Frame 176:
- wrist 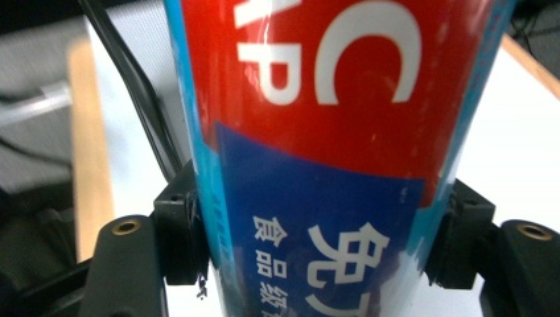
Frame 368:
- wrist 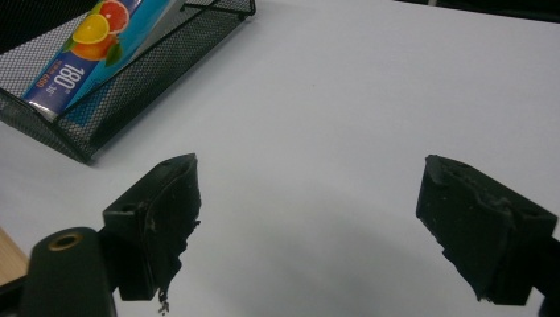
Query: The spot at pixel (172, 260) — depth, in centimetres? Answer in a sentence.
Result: Looking through the camera, the spot at pixel (172, 260) is about 7.7 cm away.
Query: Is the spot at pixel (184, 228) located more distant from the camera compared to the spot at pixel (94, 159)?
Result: no
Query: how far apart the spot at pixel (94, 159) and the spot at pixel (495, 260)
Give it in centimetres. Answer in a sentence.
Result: The 3D distance between the spot at pixel (94, 159) and the spot at pixel (495, 260) comes to 32.2 cm.
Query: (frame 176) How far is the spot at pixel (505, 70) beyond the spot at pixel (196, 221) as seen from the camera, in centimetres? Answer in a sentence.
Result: With the spot at pixel (196, 221) set to zero depth, the spot at pixel (505, 70) sits at 28.3 cm.
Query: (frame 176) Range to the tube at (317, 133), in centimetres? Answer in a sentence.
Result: The camera is separated from the tube at (317, 133) by 4.8 cm.
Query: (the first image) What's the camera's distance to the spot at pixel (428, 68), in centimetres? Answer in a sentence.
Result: Measured from the camera, the spot at pixel (428, 68) is 4.4 cm away.
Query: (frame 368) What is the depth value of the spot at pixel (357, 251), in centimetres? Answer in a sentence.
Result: The z-distance from the camera to the spot at pixel (357, 251) is 20.2 cm.
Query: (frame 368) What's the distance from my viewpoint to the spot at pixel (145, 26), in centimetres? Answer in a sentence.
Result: The camera sees the spot at pixel (145, 26) at a depth of 28.2 cm.
